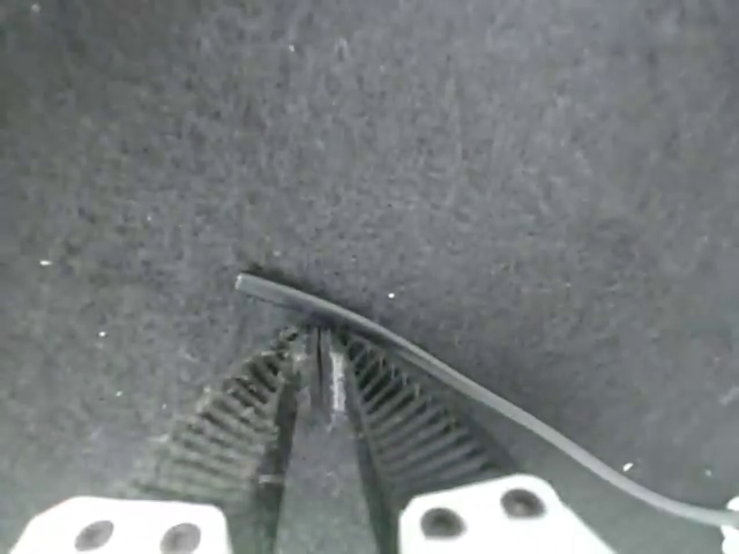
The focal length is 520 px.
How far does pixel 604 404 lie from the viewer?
0.131 metres

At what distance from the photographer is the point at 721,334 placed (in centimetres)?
12.8

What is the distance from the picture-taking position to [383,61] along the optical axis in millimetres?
104

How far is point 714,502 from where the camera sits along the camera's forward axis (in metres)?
0.142

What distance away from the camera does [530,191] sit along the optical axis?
114mm

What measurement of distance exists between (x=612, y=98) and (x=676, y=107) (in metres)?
0.014

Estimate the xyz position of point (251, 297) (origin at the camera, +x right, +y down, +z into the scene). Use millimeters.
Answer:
(-25, 6, 116)

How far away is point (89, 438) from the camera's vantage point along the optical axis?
0.408ft

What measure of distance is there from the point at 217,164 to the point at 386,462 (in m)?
0.067

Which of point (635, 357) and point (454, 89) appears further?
point (635, 357)

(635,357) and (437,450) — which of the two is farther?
(635,357)

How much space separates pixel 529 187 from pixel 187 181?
73mm

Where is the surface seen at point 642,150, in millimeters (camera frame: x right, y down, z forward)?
(60, -26, 114)

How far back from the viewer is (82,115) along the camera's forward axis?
4.09 inches

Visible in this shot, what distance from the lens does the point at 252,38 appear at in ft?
0.333

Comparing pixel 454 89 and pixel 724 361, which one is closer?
pixel 454 89

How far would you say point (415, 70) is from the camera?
105 mm

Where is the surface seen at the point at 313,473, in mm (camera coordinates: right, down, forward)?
(-12, 51, 131)

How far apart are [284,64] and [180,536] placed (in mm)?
84

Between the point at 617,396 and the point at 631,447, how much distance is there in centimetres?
1.6

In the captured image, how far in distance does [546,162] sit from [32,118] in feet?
0.344
